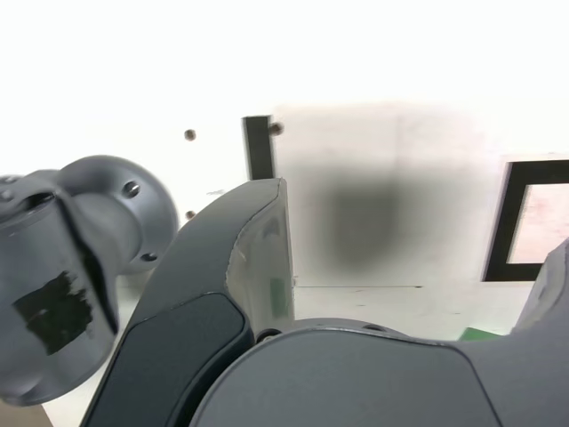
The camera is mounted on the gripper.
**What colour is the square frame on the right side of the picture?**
The frame is black.

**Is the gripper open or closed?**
The gripper is open.

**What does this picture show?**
A robot gripper hovers over a white surface with black markings and a few small holes, with a grey cylindrical metal part at the left and a bit of green near the gripper's fingers.

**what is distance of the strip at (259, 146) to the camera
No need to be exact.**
~256 millimetres

